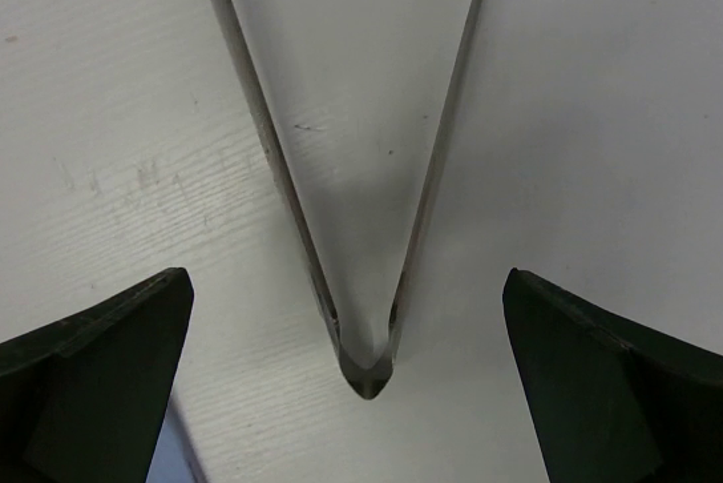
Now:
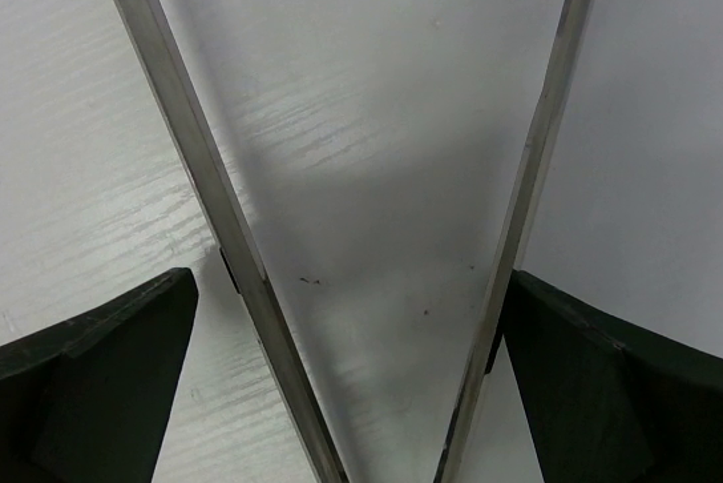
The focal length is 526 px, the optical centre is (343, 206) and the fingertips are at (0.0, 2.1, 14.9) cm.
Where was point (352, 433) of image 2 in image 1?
[331, 232]
